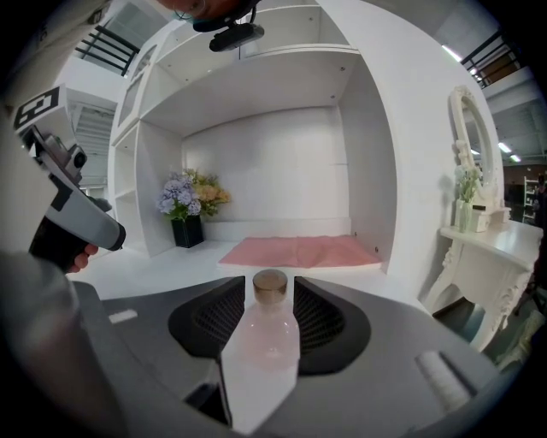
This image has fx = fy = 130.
**Camera-wise, the surface at <196, 129> or the surface at <352, 115>, which is closer?**
the surface at <352, 115>

**Which one is closer to the lens, the surface at <362, 153> or the surface at <233, 188>, in this image?**
the surface at <362, 153>

**Distance of the surface at <275, 251> from the lens? Measure in centimeters.**
35.5 centimeters

